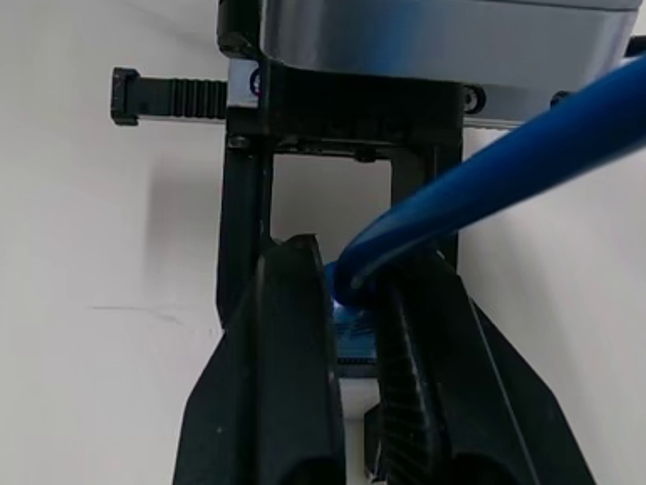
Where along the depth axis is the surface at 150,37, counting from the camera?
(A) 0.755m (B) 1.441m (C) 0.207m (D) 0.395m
(C)
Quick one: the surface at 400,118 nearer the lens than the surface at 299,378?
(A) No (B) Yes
(A)
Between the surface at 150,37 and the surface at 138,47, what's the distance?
0.006m.
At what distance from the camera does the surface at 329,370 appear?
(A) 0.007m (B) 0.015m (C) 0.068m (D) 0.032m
(C)
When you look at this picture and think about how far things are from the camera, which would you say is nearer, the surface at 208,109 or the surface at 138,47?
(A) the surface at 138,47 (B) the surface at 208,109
(B)
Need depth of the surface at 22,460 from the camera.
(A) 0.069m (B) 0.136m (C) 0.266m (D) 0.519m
(B)
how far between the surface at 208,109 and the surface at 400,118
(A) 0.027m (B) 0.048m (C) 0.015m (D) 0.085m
(B)
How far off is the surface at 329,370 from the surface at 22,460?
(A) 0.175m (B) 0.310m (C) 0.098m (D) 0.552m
(C)
